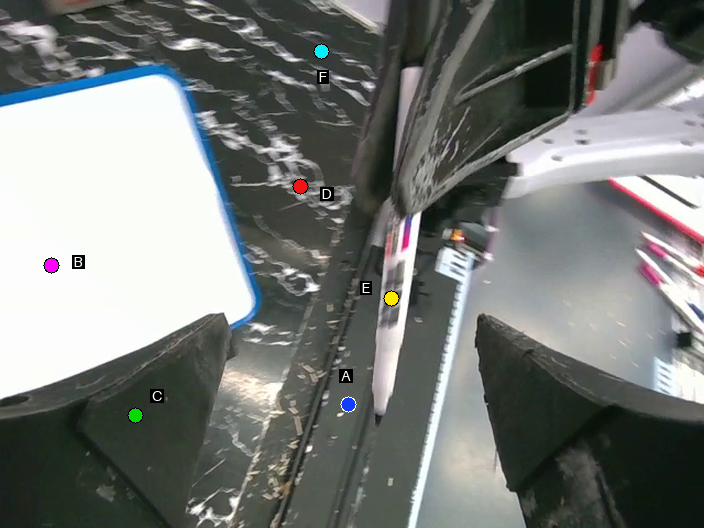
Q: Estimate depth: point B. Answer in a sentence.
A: It's 257 mm away.
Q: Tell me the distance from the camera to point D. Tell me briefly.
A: 473 mm from the camera.
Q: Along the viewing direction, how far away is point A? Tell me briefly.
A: Roughly 423 mm from the viewpoint.
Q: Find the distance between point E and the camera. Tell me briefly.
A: 151 mm or so.
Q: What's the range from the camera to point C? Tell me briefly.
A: Roughly 88 mm from the viewpoint.
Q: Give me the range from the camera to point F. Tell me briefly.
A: About 540 mm.
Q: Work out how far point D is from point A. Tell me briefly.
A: Looks like 236 mm.
